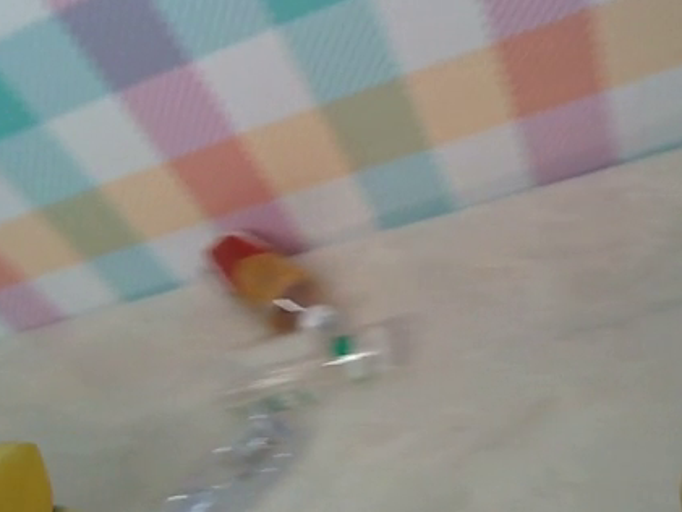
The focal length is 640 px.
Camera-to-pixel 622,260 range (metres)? 0.555 m.
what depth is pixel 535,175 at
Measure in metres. 0.666 m.
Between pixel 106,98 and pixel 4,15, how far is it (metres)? 0.108 m.
